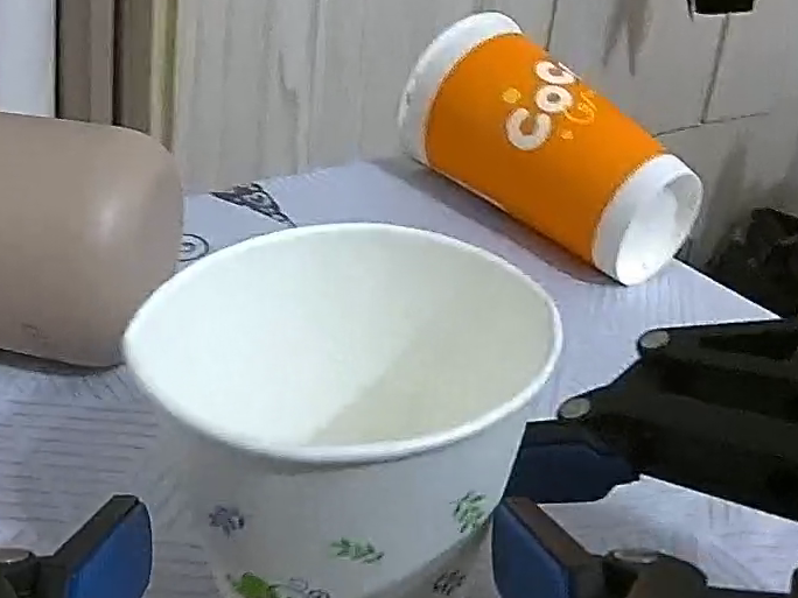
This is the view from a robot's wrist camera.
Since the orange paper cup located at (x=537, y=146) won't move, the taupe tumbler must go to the right in the image to meet it.
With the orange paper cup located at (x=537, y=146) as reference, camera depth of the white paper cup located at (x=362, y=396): closer.
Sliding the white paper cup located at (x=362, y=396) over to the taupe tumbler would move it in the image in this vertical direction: up.
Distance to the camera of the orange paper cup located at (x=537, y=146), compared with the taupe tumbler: farther.
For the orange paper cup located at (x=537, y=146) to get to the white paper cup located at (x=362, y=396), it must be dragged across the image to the left.
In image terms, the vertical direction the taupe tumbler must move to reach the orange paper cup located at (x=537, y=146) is up.
